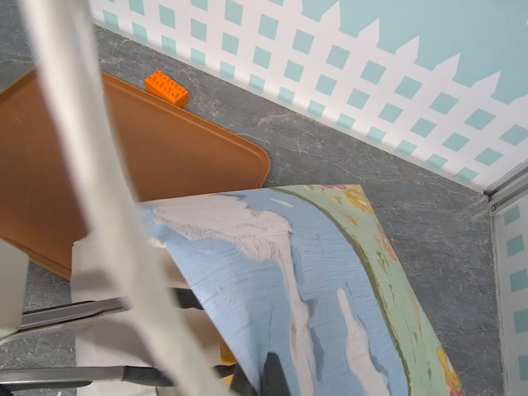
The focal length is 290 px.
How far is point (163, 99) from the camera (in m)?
0.457
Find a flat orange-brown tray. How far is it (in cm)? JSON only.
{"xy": [28, 161], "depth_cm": 37.4}
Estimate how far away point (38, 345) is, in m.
0.292
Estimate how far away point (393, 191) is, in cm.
47.4
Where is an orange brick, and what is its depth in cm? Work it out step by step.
Location: (166, 88)
Opposite edges: (148, 76), (186, 104)
Apparent span = sqrt((186 - 148)**2 + (104 - 76)**2) = 47 px
Real span ~ 7.0 cm
Distance = focal length * real span / apparent span = 290 * 7.0 / 47 = 43.2 cm
